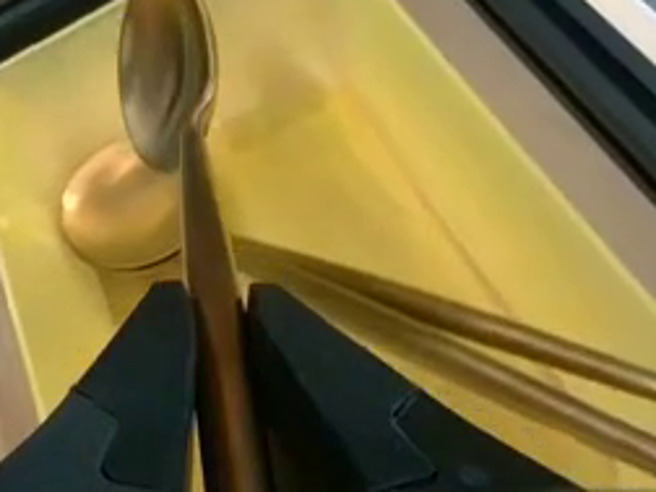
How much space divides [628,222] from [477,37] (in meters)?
0.082

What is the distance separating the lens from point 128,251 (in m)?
0.271

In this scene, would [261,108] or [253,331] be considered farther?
[261,108]

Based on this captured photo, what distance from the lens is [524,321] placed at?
0.249 m

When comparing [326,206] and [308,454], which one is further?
[326,206]

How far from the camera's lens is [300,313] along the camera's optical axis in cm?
10.1

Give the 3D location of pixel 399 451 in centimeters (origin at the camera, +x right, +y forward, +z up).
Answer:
(0.5, 7.0, -1.6)

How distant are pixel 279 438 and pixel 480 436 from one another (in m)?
0.023

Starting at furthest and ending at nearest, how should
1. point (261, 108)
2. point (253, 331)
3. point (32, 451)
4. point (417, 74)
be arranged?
1. point (261, 108)
2. point (417, 74)
3. point (253, 331)
4. point (32, 451)

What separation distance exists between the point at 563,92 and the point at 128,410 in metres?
0.236

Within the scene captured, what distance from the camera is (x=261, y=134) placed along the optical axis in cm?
29.9

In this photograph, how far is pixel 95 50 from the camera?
0.256 metres

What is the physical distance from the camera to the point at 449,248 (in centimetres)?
26.4

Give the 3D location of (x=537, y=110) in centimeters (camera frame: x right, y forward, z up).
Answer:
(6.4, 28.1, 4.3)

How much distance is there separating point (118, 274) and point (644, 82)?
170 millimetres

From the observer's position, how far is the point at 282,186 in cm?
28.7

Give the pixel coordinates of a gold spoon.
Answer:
(173, 113)

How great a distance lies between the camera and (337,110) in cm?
29.7
